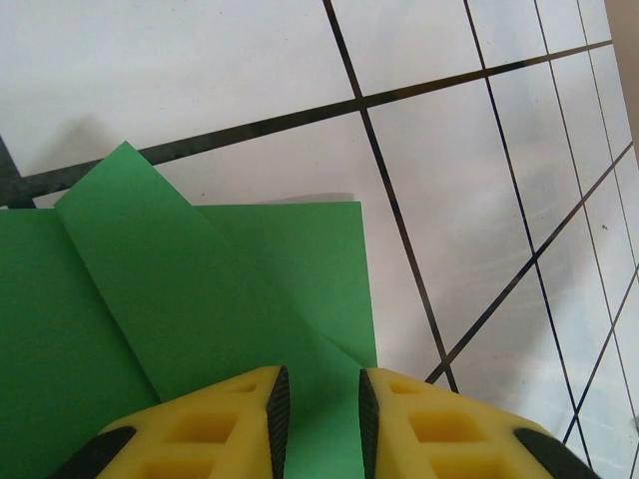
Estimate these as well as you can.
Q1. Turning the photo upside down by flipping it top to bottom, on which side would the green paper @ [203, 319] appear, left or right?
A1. left

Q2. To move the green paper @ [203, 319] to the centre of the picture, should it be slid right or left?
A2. right

